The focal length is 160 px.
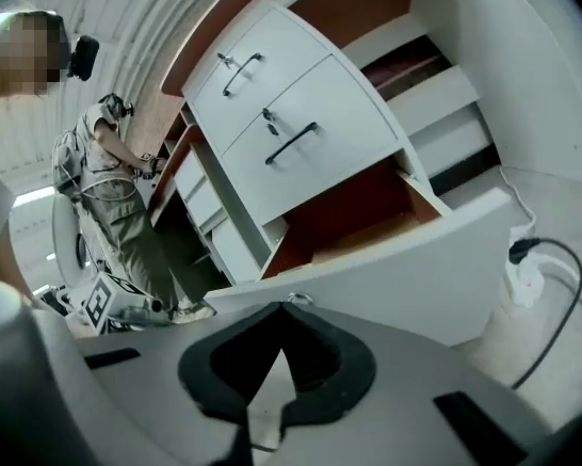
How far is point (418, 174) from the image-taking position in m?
0.198

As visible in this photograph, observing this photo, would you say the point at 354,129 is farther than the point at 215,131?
No

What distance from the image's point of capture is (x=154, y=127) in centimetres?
114.6

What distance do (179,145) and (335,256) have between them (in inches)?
26.69

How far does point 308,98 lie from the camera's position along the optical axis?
0.216m

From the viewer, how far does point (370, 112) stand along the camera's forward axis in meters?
0.192

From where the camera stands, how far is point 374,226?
1.192 ft

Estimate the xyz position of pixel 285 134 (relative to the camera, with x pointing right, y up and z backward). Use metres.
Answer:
(-0.009, 0.174, -0.256)

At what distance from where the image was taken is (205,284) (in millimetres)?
1142

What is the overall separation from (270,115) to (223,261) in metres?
0.649

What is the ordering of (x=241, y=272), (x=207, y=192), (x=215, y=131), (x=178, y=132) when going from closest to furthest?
(x=215, y=131) < (x=207, y=192) < (x=241, y=272) < (x=178, y=132)

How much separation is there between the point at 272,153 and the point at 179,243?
1.130m

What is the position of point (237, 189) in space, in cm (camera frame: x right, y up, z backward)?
(-12.1, 9.8, -34.2)

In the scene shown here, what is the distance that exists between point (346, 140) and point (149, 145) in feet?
7.000

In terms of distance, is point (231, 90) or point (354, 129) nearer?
point (354, 129)

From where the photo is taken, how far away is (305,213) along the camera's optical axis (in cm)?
40.7

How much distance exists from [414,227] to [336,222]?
177 millimetres

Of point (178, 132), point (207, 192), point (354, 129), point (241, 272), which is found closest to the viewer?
point (354, 129)

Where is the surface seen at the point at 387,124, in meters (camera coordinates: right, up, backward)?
(0.144, 0.157, -0.189)

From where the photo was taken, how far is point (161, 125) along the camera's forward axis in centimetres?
109.6

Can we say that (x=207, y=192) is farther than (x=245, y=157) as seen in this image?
Yes

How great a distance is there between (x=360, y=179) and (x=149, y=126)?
7.057ft

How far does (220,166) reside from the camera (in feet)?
1.910
